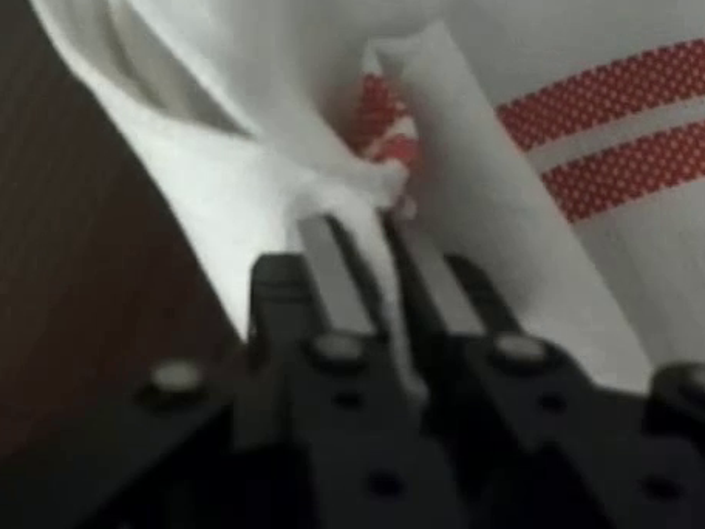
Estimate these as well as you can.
**From this vantage point, how far off is the spot at pixel (299, 266)? Use centimeters. Roughly is fine. Say it as you would aloud.**
Sixteen centimetres.

**how far away is the spot at pixel (313, 426) from the camera in this shot
Use centimeters. Roughly is fine. Say it as you would aloud.**
Eleven centimetres.

**The spot at pixel (415, 354) or the spot at pixel (68, 110): which one is nearer the camera?**
The spot at pixel (415, 354).

**Find the distance between the spot at pixel (313, 426) and the spot at pixel (68, 110). Use centimeters. Roughly is fine. Say it as you would aloud.**
Twenty-four centimetres.

